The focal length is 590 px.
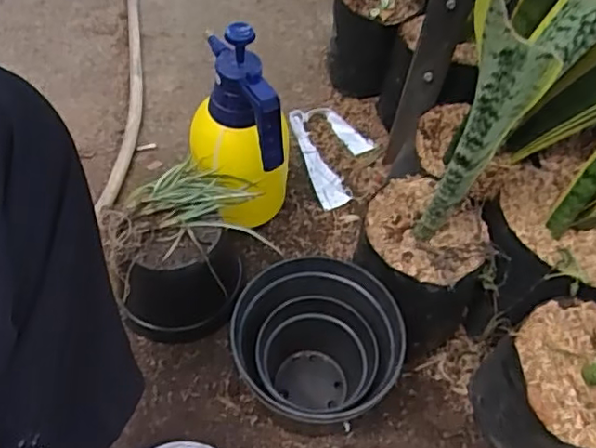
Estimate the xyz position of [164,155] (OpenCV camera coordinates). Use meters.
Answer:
(-0.215, -0.111, 0.945)

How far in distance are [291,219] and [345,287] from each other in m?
0.24

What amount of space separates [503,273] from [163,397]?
41.7 cm

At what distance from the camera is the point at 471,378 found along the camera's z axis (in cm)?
74.2

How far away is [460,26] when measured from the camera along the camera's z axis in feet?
2.33

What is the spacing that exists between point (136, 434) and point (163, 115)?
52.5cm

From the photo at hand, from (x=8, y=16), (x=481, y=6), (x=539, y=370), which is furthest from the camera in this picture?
(x=8, y=16)

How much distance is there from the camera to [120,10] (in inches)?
45.35

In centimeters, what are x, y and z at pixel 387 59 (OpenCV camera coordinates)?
(14.5, -26.7, 94.6)

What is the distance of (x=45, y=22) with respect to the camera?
1140 millimetres

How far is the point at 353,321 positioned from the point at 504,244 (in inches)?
7.37

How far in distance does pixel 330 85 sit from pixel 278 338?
22.18 inches

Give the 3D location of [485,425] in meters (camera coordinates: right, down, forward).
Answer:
(0.205, 0.218, 0.673)

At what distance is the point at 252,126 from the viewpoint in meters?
0.72

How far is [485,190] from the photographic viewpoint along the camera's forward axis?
723mm

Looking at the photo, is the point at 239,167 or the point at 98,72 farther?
the point at 98,72

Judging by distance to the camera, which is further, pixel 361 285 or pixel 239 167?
pixel 239 167

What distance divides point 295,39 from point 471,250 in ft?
2.17

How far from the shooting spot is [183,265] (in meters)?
0.68

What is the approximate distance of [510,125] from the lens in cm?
51.6

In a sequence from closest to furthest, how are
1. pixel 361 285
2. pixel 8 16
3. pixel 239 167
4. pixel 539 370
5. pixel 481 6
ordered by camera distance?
pixel 481 6, pixel 539 370, pixel 361 285, pixel 239 167, pixel 8 16

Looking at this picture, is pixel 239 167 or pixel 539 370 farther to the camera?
pixel 239 167

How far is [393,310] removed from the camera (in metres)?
0.65
